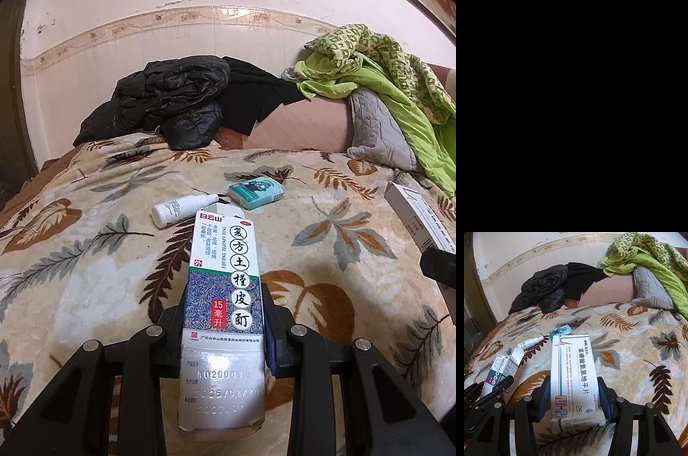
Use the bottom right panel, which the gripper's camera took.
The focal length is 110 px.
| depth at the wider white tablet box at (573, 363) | 120 millimetres |
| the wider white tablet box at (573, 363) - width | 50 millimetres |
